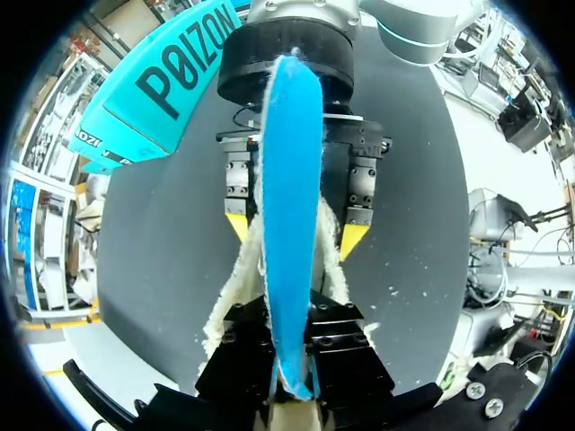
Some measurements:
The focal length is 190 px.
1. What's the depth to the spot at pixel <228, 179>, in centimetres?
roughly 15.1 centimetres
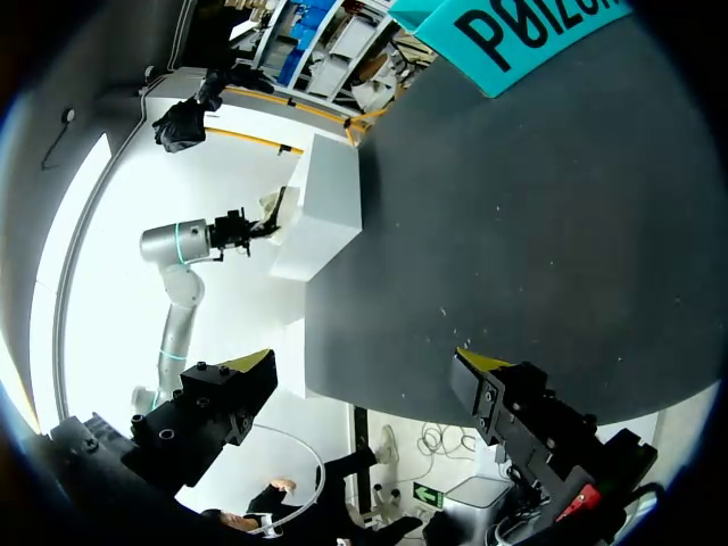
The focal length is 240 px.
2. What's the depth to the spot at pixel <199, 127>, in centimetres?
roughly 101.7 centimetres
